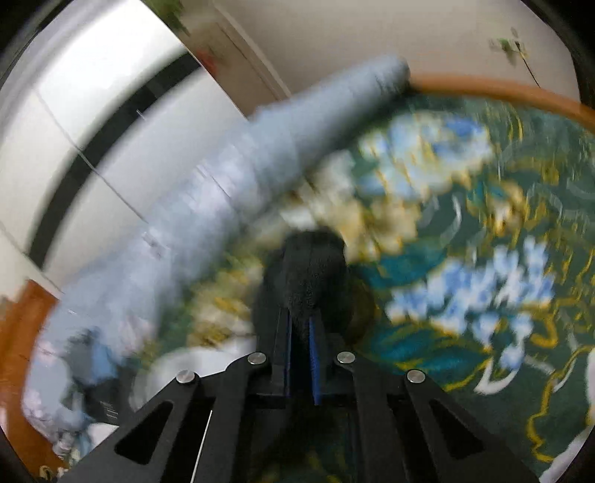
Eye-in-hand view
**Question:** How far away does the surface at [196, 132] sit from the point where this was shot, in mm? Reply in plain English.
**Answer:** The surface at [196, 132] appears at a camera distance of 1277 millimeters.

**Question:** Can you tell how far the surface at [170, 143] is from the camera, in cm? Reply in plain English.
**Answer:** The camera is separated from the surface at [170, 143] by 123.3 centimeters.

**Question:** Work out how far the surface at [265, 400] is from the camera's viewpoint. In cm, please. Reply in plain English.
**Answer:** The surface at [265, 400] appears at a camera distance of 6.5 centimeters.

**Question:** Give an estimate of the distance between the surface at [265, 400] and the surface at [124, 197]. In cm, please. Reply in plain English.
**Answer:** The estimated distance from the surface at [124, 197] to the surface at [265, 400] is 172.5 centimeters.

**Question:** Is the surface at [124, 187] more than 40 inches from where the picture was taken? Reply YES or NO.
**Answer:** YES

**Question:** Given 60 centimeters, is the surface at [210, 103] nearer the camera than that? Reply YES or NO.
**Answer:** NO

